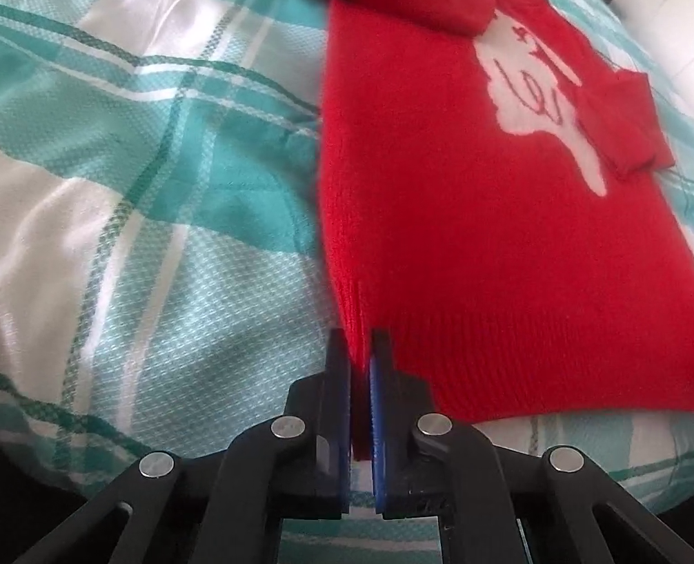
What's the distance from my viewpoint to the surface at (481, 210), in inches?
The camera is 8.0 inches from the surface at (481, 210).
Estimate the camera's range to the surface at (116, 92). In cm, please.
Approximately 15.7 centimetres.
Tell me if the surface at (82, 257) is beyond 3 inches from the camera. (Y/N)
Y
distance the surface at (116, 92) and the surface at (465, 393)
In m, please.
Close to 0.194 metres.
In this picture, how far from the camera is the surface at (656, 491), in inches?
Its depth is about 7.8 inches.
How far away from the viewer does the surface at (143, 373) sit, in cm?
Approximately 11.3 centimetres.
